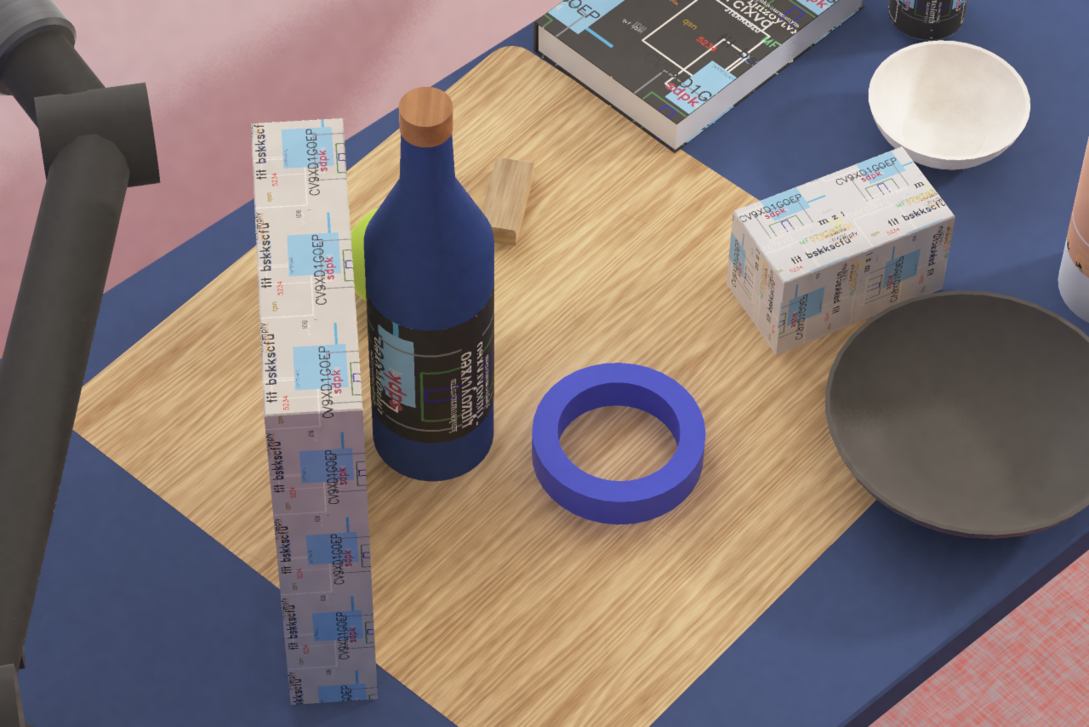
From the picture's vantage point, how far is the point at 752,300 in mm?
2051

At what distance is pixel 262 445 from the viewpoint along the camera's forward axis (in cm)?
199.9

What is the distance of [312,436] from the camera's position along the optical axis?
167.7 cm

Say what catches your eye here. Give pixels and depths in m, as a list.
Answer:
- bottle [430, 306]: 1.847 m

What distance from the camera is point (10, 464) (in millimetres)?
1650

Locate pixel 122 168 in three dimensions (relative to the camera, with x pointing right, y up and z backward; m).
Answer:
(-0.240, 0.111, -1.822)

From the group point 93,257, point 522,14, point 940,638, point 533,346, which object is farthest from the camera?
point 522,14

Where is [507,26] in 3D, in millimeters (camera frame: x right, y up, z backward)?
(-32, 291, -2771)

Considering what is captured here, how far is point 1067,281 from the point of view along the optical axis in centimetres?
206.5

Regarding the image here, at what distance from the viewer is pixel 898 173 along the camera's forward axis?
2047mm

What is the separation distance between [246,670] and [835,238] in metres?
0.459

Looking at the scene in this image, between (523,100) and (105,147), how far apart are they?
17.16 inches

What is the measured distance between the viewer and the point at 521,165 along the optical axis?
6.970 ft

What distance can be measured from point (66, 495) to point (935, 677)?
41.33 inches

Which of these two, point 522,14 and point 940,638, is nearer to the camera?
point 940,638

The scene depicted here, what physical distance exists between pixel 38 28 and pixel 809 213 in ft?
1.641

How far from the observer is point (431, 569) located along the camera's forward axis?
1.943 m

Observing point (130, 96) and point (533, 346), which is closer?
point (130, 96)
